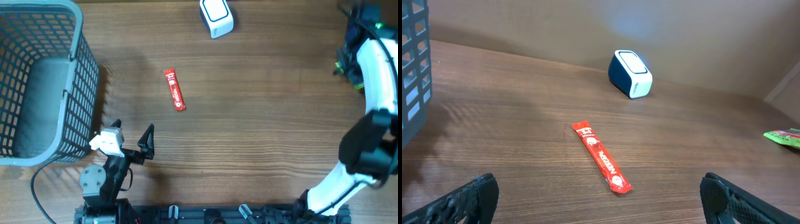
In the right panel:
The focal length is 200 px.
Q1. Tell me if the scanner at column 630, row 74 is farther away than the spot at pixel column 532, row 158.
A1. Yes.

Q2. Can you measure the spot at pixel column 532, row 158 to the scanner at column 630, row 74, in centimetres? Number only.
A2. 32.6

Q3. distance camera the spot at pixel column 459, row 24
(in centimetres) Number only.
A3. 48.6

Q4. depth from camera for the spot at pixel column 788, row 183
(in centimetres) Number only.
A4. 43.6

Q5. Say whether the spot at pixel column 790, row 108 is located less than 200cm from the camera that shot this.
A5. Yes.

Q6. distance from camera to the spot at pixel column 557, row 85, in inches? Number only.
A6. 19.1

